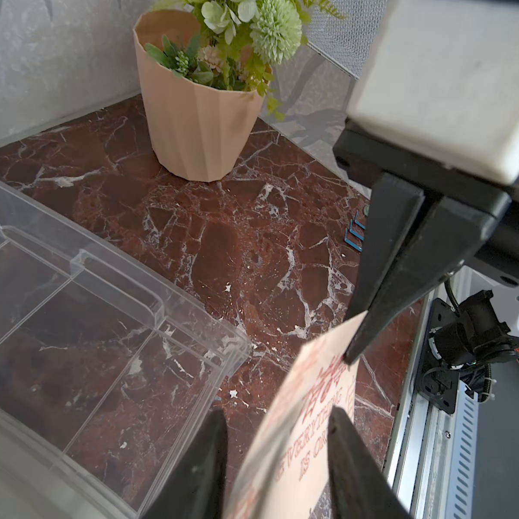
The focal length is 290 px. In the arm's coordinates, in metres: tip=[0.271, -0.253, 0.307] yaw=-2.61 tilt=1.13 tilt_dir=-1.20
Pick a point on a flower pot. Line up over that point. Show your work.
Flower pot: pixel (196, 121)
Going straight down, the gripper lands at: (278, 422)
Error right in the image ≈ -0.072 m
Error up in the image ≈ 0.385 m
Image right, in the arm's axes = (cos(yaw), sin(yaw)) = (cos(-2.61), sin(-2.61)) = (-0.862, -0.507)
Image up, in the arm's axes = (-sin(yaw), cos(yaw)) = (0.507, -0.862)
Move = error right × image right + error up × image up = -0.072 × (-0.862, -0.507) + 0.385 × (0.507, -0.862) = (0.257, -0.295) m
New position = tip + move = (0.271, -0.253) + (0.257, -0.295) = (0.528, -0.548) m
Length of the move = √(0.257² + (-0.295)²) = 0.391 m
Lined up before moving (within 0.02 m)? 0.391 ≥ 0.02, so no
